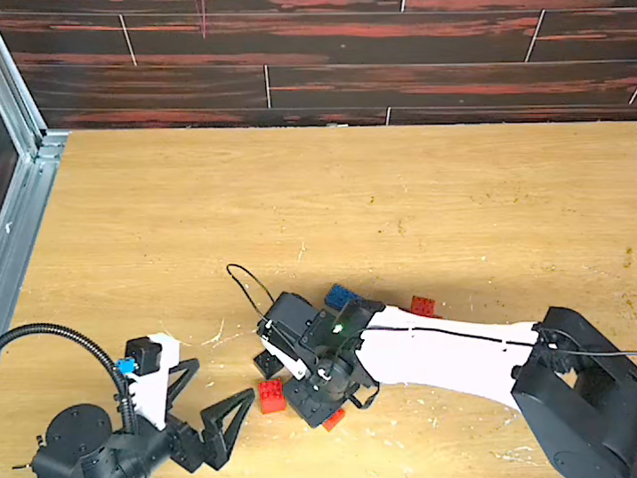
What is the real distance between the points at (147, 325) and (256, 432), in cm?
23.9
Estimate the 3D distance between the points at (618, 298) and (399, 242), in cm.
34.7
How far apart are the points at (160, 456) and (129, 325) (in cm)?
35.5
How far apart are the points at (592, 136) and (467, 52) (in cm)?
31.8
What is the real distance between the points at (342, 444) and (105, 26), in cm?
74.0
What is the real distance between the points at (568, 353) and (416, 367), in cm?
13.1
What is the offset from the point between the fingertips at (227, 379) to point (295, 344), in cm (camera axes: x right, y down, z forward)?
8.1, -5.0, -4.1
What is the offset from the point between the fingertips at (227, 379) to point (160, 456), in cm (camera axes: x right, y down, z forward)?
-5.7, 5.4, -9.1
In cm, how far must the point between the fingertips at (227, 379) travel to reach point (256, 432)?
15.9
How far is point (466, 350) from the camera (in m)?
0.559
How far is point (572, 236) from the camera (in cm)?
108.1
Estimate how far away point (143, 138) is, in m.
1.244
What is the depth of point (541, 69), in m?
1.151
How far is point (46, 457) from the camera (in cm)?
56.9
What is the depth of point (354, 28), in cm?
106.8
